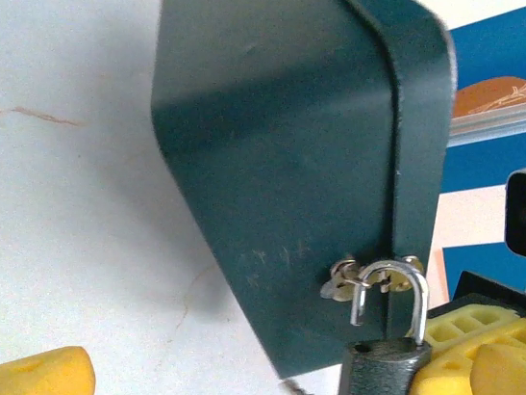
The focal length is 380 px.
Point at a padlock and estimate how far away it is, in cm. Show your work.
Location: (380, 369)
Opposite edges: (361, 342), (430, 353)
Size in the image = sqrt((430 - 361)^2 + (353 - 342)^2) = 70 px
Real size: about 2.4 cm
Depth = focal length * real size / size in the image = 380 * 2.4 / 70 = 13.0 cm
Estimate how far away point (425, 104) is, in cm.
9.3
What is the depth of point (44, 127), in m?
0.145
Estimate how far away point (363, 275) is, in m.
0.132
